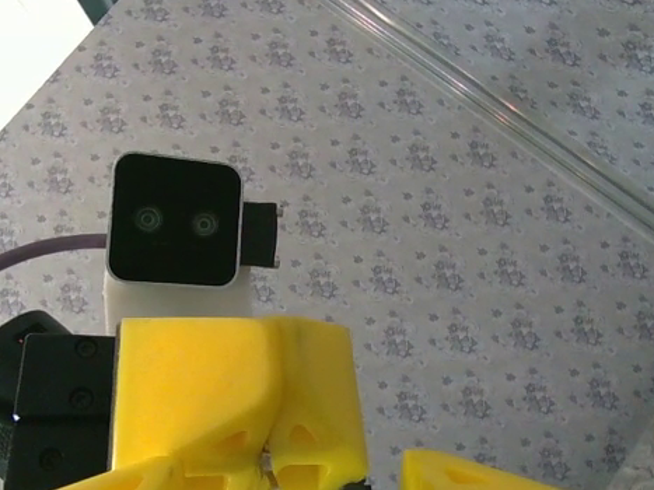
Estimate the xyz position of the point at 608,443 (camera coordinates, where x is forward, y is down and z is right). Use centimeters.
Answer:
(74.0, 26.5, 37.5)

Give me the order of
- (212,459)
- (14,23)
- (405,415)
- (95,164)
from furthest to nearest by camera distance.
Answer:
(14,23) > (95,164) > (405,415) > (212,459)

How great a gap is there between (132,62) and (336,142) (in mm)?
332

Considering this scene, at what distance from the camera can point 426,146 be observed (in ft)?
2.660

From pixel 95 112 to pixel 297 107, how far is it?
0.980 ft

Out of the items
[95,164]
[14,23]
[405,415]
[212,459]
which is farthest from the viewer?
[14,23]

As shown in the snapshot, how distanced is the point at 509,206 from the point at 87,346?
72.9 cm

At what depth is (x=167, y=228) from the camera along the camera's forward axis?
0.175 m

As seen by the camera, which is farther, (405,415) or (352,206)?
(352,206)

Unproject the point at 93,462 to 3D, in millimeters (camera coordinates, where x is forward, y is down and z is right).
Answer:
(140, 59, -63)

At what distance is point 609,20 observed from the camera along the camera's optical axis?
60.0 centimetres

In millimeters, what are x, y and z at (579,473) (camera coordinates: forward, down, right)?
(730, 304, 333)

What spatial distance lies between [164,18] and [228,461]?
0.866 metres

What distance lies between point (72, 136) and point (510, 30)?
0.614 metres

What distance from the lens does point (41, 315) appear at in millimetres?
228

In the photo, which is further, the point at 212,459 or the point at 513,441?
the point at 513,441

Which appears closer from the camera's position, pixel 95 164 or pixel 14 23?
pixel 95 164

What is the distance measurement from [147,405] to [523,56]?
0.739 metres

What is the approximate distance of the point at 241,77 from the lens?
0.818 metres

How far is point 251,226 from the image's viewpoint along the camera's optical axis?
0.189 meters

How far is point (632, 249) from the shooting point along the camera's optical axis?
79.7cm

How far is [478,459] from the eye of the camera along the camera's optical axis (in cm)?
72.6

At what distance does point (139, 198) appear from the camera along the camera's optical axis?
171 millimetres
